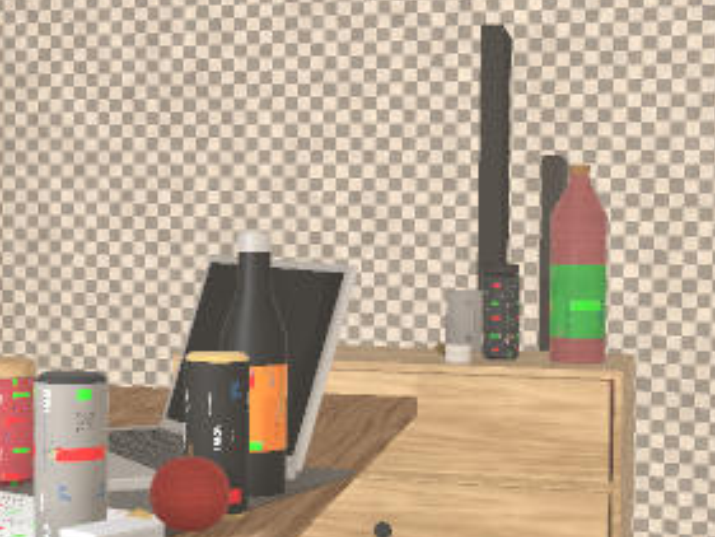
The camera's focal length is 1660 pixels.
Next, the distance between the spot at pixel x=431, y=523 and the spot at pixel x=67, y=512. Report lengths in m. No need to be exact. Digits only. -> 1.5
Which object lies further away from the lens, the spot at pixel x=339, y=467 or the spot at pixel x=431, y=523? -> spot at pixel x=431, y=523
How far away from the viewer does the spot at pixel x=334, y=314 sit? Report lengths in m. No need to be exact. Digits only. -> 1.6
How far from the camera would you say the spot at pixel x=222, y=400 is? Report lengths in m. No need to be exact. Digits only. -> 1.3
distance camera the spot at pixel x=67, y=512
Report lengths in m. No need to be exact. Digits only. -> 1.2
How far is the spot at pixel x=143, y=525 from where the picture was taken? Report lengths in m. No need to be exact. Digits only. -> 1.2
